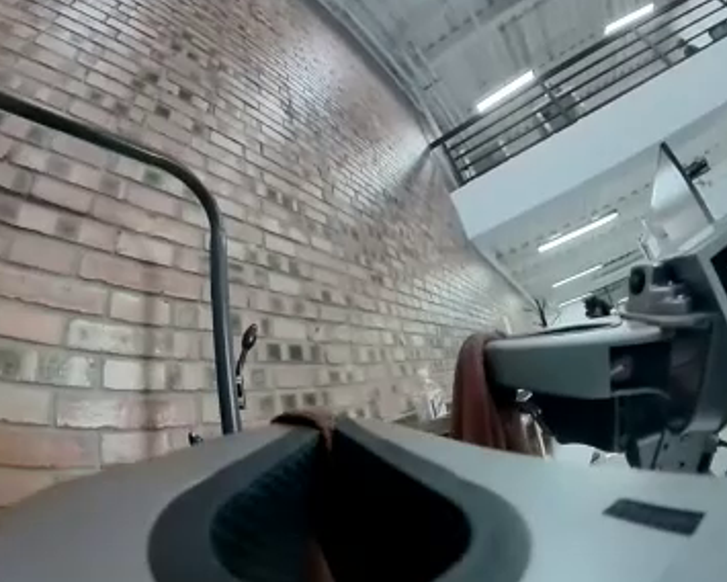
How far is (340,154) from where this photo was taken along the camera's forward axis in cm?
142.8

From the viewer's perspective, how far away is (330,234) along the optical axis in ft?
3.59

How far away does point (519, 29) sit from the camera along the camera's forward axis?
13.063ft

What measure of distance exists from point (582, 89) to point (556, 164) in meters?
1.22

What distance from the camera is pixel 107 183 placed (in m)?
0.48

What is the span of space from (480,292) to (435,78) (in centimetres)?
424.1

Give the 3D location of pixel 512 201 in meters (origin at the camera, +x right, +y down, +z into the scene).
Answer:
(1.637, -0.936, 3.135)

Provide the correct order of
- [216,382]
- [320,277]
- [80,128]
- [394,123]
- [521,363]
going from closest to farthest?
[521,363], [80,128], [216,382], [320,277], [394,123]

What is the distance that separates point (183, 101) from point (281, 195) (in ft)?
1.39

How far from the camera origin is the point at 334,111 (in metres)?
1.61

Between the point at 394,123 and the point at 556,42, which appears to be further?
the point at 556,42

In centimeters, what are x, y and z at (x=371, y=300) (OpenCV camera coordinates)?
(3.1, 3.5, 117.0)

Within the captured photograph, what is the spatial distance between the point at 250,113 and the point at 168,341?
0.86 m

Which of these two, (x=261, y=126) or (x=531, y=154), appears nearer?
(x=261, y=126)

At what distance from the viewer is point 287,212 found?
0.94 m

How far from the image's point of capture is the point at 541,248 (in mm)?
4217

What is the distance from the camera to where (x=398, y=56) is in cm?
416.3

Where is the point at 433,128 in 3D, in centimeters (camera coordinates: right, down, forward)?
(110.0, -244.5, 428.4)

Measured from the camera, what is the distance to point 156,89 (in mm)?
637

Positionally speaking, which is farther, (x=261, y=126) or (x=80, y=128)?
(x=261, y=126)

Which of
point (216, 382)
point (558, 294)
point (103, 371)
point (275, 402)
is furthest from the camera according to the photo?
point (558, 294)

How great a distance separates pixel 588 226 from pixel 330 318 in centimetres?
443.1

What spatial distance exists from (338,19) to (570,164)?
3433 millimetres
